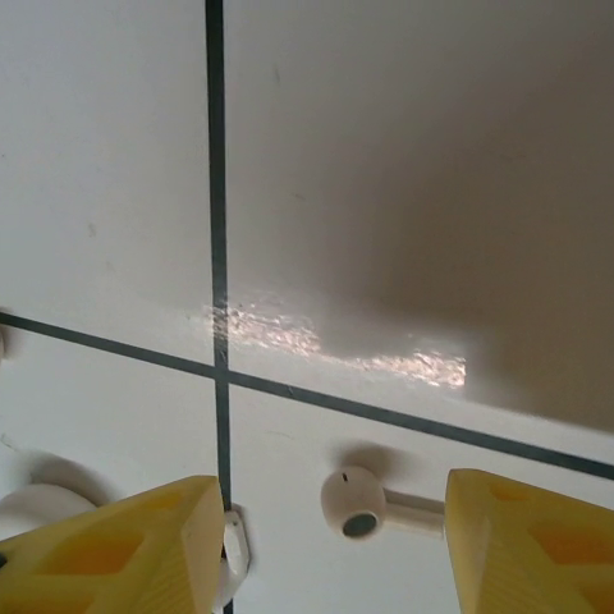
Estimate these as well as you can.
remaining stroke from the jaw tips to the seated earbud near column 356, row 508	1.8 cm
